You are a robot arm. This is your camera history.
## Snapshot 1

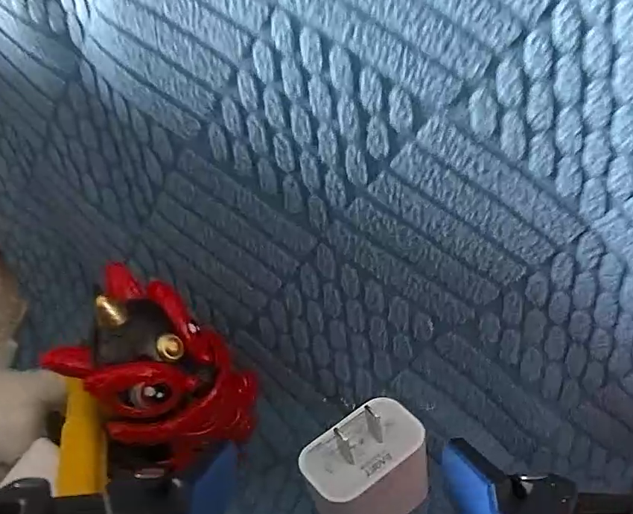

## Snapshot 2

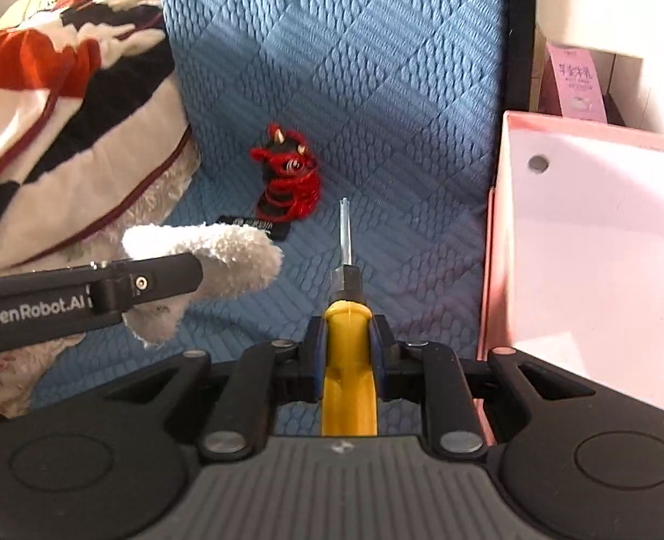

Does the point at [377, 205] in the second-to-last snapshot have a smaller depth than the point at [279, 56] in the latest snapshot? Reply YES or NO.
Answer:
YES
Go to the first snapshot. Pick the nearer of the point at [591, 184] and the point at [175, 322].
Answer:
the point at [591, 184]
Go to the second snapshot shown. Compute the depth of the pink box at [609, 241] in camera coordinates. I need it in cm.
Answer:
~33.2 cm
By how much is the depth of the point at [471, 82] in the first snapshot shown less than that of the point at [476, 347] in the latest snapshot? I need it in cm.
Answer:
14.3 cm
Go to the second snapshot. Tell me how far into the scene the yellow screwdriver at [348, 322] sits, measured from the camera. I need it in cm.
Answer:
~12.6 cm
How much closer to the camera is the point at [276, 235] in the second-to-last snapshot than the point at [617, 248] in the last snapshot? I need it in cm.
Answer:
10.7 cm
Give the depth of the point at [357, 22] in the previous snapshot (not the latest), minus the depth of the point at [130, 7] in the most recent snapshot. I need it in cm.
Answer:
-30.7 cm
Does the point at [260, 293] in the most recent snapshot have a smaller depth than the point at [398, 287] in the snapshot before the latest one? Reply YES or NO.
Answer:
NO
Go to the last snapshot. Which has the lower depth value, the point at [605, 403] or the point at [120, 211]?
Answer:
the point at [605, 403]
